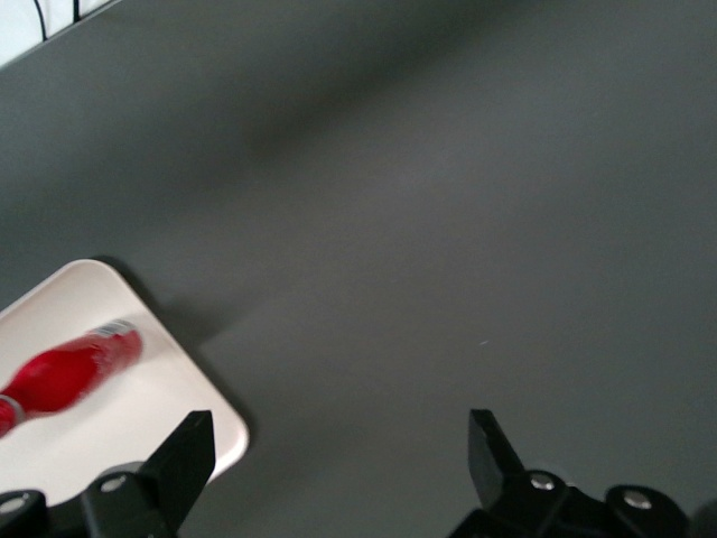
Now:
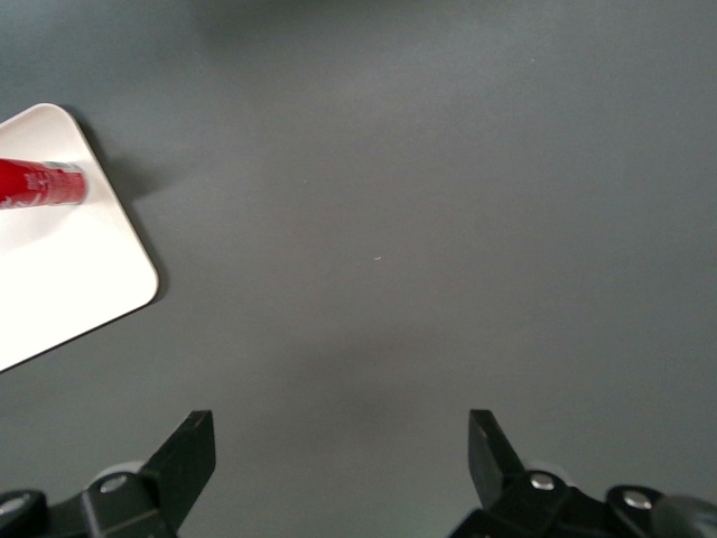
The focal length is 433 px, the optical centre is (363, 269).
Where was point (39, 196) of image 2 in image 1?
[107, 375]
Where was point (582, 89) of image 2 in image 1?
[645, 130]
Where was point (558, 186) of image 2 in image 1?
[642, 228]
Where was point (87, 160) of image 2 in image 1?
[138, 313]
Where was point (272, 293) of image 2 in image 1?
[378, 407]
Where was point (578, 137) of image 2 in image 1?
[651, 176]
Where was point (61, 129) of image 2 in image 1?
[100, 284]
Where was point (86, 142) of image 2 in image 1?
[134, 292]
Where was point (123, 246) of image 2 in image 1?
[197, 399]
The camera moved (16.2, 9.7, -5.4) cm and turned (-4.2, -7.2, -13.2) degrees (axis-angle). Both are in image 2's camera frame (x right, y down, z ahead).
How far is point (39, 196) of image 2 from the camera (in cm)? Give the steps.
In image 1: (107, 375)
Lens distortion: small
With the camera's turn undone = (107, 375) rotated by (4.2, 7.2, 13.2) degrees = (165, 286)
Shift in x = 165 − 39 = 126 px
Pixels from centre = 165 − 363 = -198 px
Depth = (focal length × move right − pixels from centre × move ahead) / shift = (433 × 16.2 − (-198) × (-5.4)) / 126 = (7014.6 − 1069.2) / 126 = 5945.4 / 126 = 47.2 cm
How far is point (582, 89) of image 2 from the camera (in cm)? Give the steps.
In image 1: (645, 130)
Lens distortion: small
With the camera's turn undone = (645, 130) rotated by (4.2, 7.2, 13.2) degrees = (770, 162)
Shift in x = 770 − 582 = 188 px
Pixels from centre = 770 − 363 = 407 px
Depth = (focal length × move right − pixels from centre × move ahead) / shift = (433 × 16.2 − 407 × (-5.4)) / 188 = (7014.6 − (-2197.8)) / 188 = 9212.4 / 188 = 49.0 cm
